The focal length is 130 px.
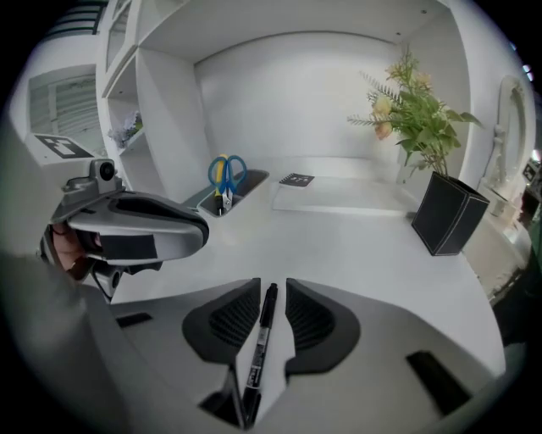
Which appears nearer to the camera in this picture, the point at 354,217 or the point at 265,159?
the point at 354,217

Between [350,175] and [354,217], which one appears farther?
[350,175]

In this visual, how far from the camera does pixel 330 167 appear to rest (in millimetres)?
382

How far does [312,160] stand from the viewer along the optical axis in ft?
1.270

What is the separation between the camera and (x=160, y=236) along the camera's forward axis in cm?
6.7

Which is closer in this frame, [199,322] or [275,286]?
[199,322]

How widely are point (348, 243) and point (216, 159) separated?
0.925ft

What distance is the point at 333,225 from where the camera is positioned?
0.747ft

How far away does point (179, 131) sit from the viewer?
294mm

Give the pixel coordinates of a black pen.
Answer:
(257, 347)

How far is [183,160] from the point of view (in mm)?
333

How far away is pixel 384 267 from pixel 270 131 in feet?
1.515

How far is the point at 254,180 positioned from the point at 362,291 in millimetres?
258

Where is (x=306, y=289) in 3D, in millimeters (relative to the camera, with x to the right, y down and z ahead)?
(24, 52, 83)

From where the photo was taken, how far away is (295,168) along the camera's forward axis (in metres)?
0.414

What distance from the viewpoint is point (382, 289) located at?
120 mm

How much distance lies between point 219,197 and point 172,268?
15.3 centimetres

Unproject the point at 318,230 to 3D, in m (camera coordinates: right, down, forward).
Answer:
(0.080, 0.024, 0.223)
